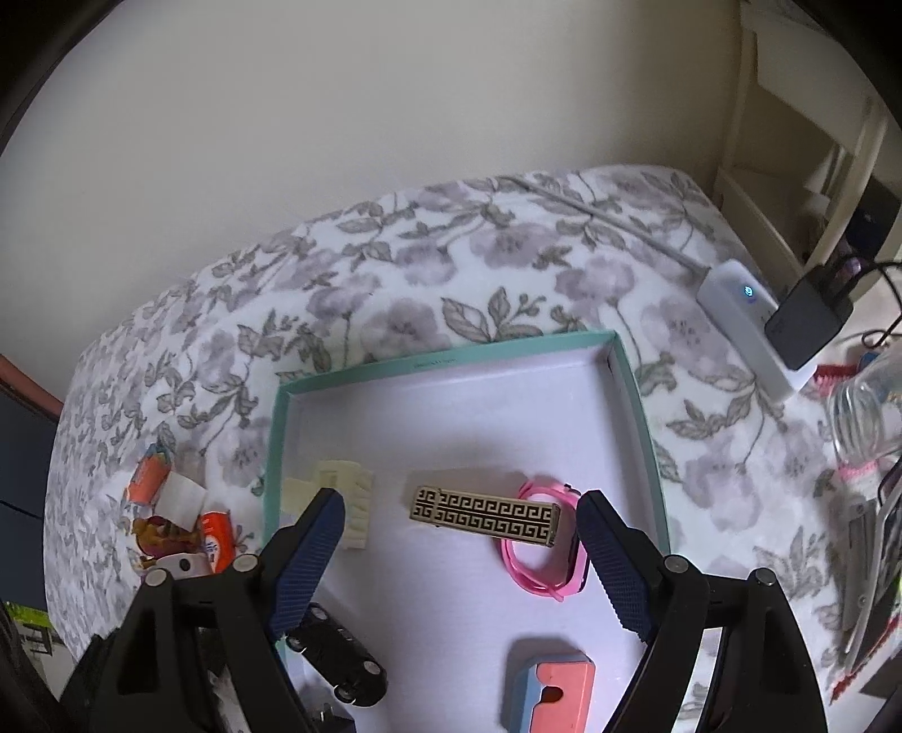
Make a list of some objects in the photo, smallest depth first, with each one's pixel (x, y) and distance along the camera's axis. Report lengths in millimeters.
- black toy car: [356, 679], 138 mm
- patterned rectangular block: [516, 520], 156 mm
- pink wristwatch: [525, 577], 160 mm
- pale yellow plastic piece: [353, 482], 187 mm

